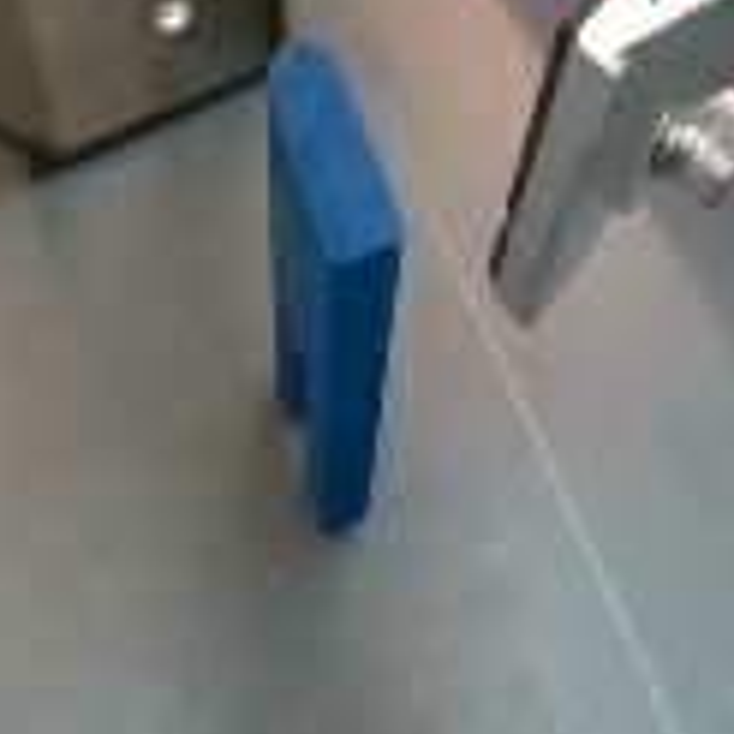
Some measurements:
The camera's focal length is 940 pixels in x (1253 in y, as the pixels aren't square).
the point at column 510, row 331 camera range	10.9 inches
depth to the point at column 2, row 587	9.4 inches
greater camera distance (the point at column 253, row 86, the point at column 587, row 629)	the point at column 253, row 86
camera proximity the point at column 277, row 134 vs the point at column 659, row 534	the point at column 277, row 134
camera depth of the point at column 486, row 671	9.5 inches
